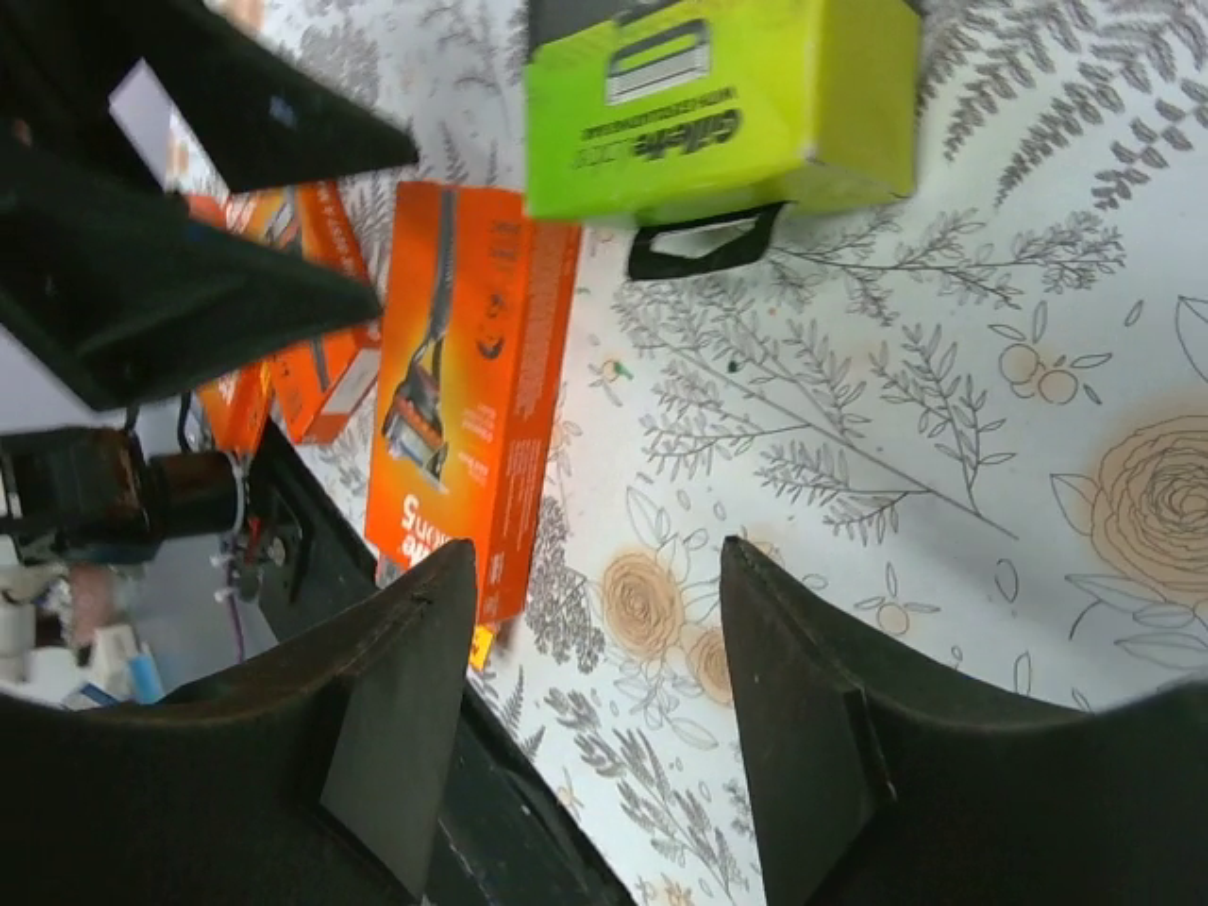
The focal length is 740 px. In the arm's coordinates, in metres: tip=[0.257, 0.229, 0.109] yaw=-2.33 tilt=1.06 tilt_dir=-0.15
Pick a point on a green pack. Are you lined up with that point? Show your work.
Green pack: pixel (676, 112)
Spot straight below the gripper: (839, 508)
Error right in the picture ≈ -0.018 m
Error up in the picture ≈ 0.103 m
Picture right, in the arm's axes = (cos(yaw), sin(yaw)) = (cos(-2.33), sin(-2.33)) = (-0.688, -0.725)
Picture up, in the arm's axes = (-sin(yaw), cos(yaw)) = (0.725, -0.688)
Move = error right × picture right + error up × picture up = -0.018 × (-0.688, -0.725) + 0.103 × (0.725, -0.688) = (0.087, -0.058) m
Goal = tip + move = (0.257, 0.229) + (0.087, -0.058) = (0.344, 0.171) m
Length of the move = √(0.087² + (-0.058)²) = 0.105 m
Lined up (within 0.02 m)? 0.105 ≥ 0.02, so no
